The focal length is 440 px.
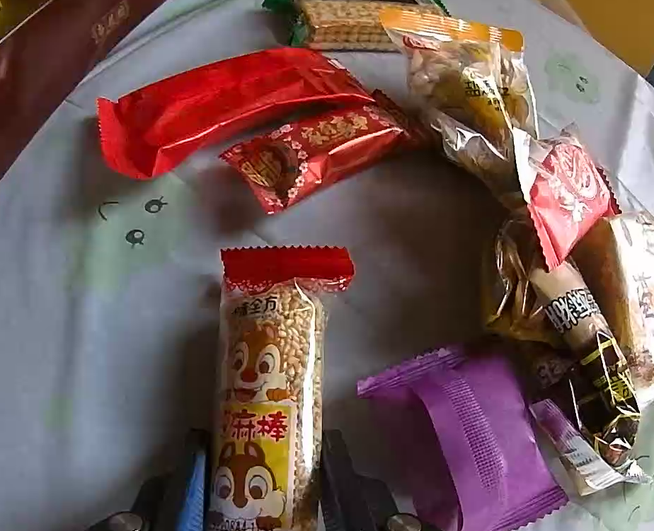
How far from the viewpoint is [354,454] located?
0.405 feet

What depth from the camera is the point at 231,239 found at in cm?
15.2

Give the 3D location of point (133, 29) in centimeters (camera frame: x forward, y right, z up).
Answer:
(21.1, -10.6, 14.4)

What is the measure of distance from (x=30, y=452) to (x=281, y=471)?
0.279 ft

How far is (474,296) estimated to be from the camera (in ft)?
0.508

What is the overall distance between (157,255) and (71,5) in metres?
0.136

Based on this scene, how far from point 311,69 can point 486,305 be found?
0.403ft

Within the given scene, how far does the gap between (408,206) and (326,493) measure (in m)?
0.113

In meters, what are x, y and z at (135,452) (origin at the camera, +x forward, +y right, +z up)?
(0.112, -0.057, -0.056)

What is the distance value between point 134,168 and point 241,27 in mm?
124

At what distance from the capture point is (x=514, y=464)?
0.103 meters

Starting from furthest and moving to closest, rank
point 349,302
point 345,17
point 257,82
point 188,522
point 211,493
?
point 345,17 > point 257,82 > point 349,302 > point 211,493 > point 188,522

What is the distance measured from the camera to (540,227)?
0.427 ft

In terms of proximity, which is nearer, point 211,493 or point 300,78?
point 211,493

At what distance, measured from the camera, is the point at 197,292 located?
14.0 cm

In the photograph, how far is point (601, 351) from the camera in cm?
11.4

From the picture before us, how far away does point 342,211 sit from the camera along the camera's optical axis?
164 mm

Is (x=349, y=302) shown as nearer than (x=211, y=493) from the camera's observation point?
No

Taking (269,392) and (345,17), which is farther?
(345,17)

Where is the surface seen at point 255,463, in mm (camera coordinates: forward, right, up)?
(94, -16, -47)

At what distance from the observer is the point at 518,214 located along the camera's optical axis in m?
0.141

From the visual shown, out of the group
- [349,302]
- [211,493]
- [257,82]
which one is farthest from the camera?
[257,82]

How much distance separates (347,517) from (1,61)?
199 millimetres
